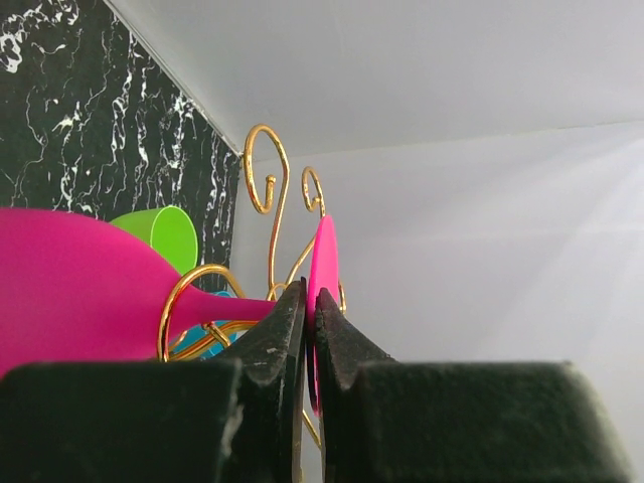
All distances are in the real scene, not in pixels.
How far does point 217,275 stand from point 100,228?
680 millimetres

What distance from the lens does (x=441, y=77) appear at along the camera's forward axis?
2.421ft

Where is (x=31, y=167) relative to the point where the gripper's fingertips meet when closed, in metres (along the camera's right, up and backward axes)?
(-0.315, 0.105, -0.286)

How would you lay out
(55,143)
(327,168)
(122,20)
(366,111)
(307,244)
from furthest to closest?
(327,168), (307,244), (366,111), (122,20), (55,143)

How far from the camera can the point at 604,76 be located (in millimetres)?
699

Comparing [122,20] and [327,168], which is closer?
[122,20]

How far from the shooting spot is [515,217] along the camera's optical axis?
78.2cm

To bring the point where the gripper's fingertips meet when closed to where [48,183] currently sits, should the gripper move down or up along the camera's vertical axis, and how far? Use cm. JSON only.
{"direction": "up", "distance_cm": 9.0}

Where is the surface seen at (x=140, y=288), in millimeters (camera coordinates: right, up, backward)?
(-67, -17, -150)

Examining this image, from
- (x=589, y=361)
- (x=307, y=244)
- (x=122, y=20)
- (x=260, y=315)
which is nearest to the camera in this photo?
(x=260, y=315)

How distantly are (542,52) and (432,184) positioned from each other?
31.0 centimetres

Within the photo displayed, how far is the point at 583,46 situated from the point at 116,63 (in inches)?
29.34

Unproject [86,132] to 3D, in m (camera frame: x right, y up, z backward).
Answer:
(-0.301, 0.147, -0.513)

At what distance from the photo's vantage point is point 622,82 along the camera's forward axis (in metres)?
0.70

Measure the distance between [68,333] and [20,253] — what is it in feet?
0.11

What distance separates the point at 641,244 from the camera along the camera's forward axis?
69.6 centimetres

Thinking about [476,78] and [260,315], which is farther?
[476,78]

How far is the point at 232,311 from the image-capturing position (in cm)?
15.2

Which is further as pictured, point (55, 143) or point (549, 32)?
point (549, 32)

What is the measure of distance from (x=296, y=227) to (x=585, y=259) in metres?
0.58

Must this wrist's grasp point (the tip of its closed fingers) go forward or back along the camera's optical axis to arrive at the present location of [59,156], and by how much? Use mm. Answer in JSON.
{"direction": "forward", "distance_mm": 323}

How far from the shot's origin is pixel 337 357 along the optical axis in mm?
81

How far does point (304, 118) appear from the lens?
34.12 inches

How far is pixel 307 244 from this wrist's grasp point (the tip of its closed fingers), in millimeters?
747

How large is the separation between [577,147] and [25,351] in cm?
95.2

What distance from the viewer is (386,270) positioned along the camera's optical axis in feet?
2.69

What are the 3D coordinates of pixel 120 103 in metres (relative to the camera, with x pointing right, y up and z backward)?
(-0.288, 0.208, -0.577)
